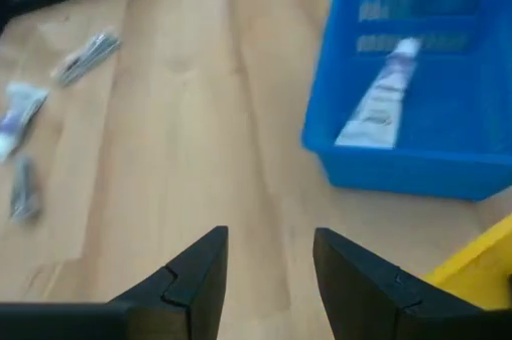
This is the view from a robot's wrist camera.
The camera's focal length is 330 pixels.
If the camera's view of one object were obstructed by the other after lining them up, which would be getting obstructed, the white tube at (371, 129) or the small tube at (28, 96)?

the small tube

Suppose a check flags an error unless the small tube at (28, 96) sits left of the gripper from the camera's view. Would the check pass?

yes

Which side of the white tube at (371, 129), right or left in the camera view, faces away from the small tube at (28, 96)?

right

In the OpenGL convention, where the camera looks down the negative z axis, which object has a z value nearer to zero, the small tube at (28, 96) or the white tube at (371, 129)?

the white tube

